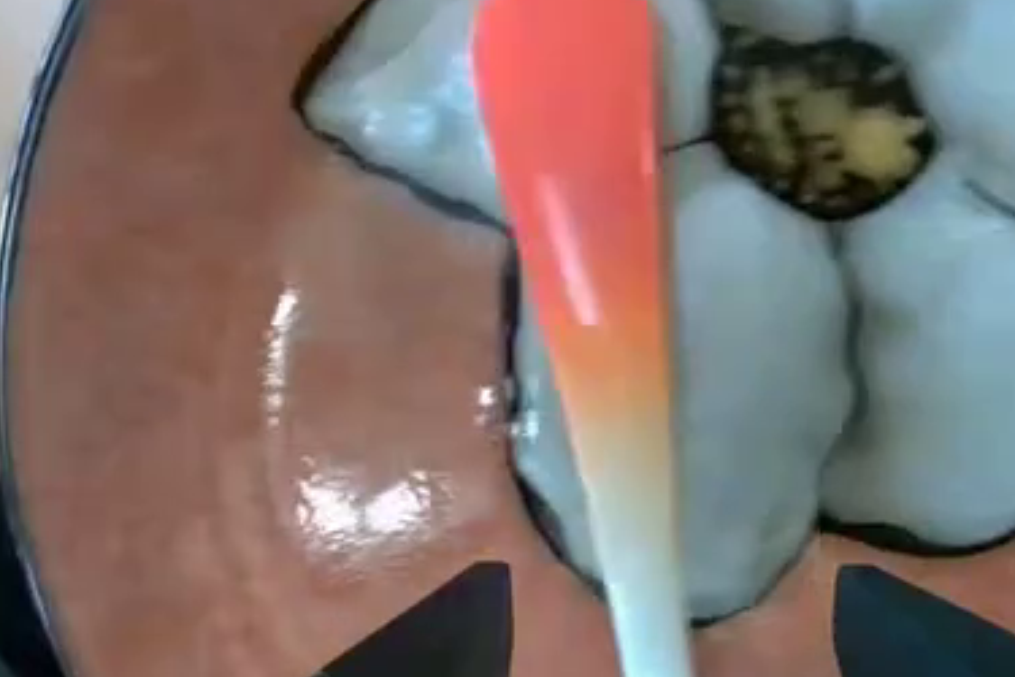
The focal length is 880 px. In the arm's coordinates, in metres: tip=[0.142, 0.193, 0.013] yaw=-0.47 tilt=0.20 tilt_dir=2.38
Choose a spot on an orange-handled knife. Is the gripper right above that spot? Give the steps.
Orange-handled knife: pixel (596, 364)
Going straight down, the gripper lands at: (684, 545)
Gap right in the picture: about -0.011 m
Gap up in the picture: about 0.029 m
Picture right, in the arm's axes = (cos(yaw), sin(yaw)) = (cos(-0.47), sin(-0.47)) = (0.892, -0.453)
Picture up, in the arm's axes = (-sin(yaw), cos(yaw)) = (0.453, 0.892)
Move = gap right * picture right + gap up * picture up = -0.011 * (0.892, -0.453) + 0.029 * (0.453, 0.892) = (0.003, 0.031) m
New position = tip + move = (0.142, 0.193) + (0.003, 0.031) = (0.145, 0.224) m
Length of the move = sqrt(0.003^2 + 0.031^2) = 0.031 m
Lined up (within 0.02 m)? 0.031 >= 0.02, so no
